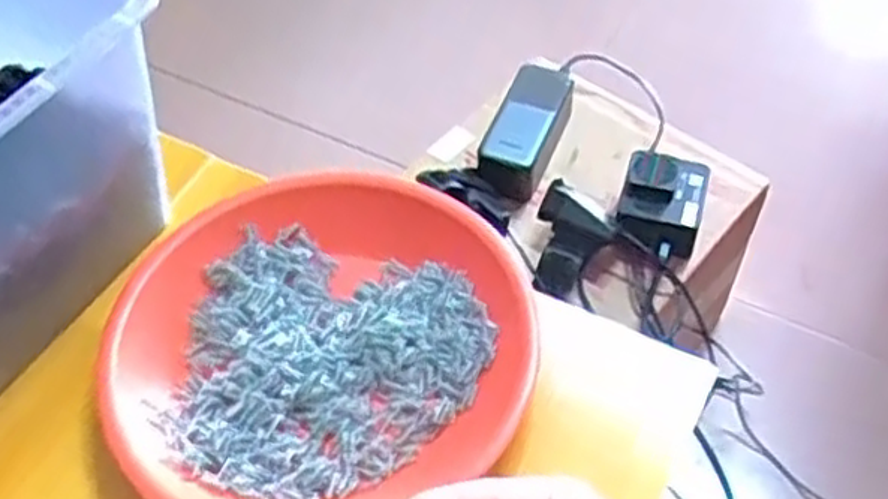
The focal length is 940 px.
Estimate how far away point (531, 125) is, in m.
0.85
